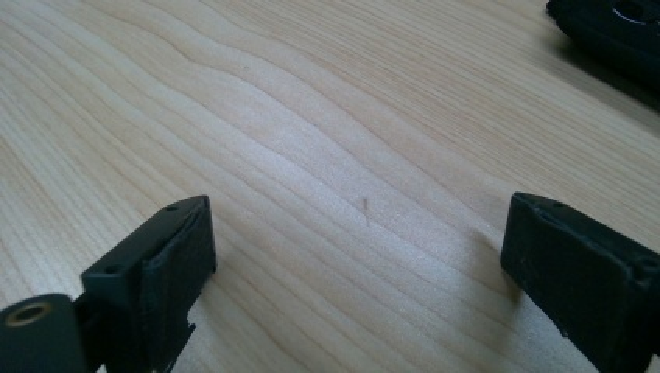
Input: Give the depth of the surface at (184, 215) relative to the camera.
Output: approx. 7.4 cm
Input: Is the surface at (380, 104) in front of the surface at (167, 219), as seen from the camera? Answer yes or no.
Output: no
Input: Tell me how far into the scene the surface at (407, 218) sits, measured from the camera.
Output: approx. 10.7 cm
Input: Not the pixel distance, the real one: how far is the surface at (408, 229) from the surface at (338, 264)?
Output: approx. 2.5 cm
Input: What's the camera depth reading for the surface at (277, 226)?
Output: approx. 10.6 cm
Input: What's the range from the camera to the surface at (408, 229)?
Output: approx. 10.5 cm
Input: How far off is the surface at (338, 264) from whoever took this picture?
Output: approx. 10.0 cm
